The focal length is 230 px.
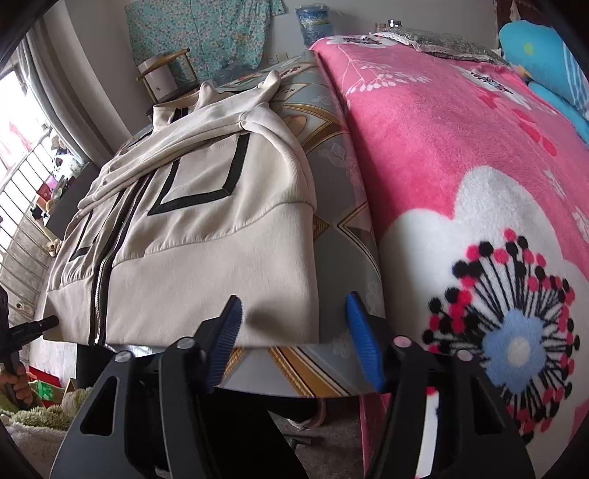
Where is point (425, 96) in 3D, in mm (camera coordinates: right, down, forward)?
(168, -186, 203)

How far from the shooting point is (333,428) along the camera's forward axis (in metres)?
0.437

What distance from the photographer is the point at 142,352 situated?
0.482 ft

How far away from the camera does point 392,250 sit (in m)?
0.159

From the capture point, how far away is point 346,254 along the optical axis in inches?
5.75

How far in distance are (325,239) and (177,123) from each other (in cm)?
42.5

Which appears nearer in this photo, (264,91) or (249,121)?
(249,121)

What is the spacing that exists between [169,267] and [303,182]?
0.136 m

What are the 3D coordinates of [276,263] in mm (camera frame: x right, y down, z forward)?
(-10, 12, 144)

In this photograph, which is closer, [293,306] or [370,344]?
[370,344]

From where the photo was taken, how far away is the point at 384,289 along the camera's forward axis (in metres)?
0.151

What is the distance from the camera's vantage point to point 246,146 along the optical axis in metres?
0.261

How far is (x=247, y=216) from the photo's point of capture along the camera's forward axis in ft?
0.585

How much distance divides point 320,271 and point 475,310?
0.340 feet

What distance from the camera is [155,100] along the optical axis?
1249mm

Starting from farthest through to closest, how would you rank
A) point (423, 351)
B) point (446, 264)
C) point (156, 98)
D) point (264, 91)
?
point (156, 98) > point (264, 91) > point (446, 264) > point (423, 351)

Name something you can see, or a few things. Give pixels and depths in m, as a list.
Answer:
- fuzzy pink floral blanket (460, 166): 0.135 m
- black-edged metal zip (98, 280): 0.193 m

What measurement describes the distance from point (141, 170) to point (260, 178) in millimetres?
252
